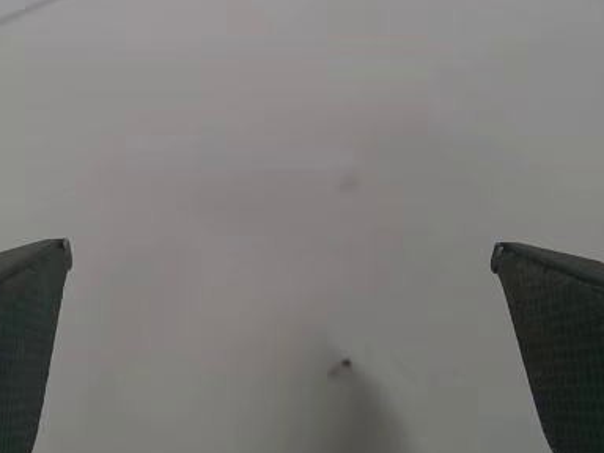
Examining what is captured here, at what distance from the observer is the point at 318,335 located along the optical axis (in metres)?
0.143

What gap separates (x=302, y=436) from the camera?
12.7cm

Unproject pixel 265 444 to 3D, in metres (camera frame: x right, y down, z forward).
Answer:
(-0.008, 0.044, 0.125)

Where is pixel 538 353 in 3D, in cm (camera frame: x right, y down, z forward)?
(3.4, 1.8, 9.4)

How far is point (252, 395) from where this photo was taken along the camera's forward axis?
0.432 feet

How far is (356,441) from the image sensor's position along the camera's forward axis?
0.128 m

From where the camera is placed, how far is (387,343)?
0.142 m

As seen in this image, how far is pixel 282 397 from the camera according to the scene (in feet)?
0.435

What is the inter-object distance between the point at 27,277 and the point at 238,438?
6.2 cm

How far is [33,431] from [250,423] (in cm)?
5.5

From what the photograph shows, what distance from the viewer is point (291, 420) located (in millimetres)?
129

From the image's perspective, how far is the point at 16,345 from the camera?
2.94 inches

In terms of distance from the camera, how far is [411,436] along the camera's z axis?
12.9cm

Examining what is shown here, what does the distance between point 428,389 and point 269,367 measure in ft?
0.111

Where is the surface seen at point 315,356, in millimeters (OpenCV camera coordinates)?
(3, 29, 139)
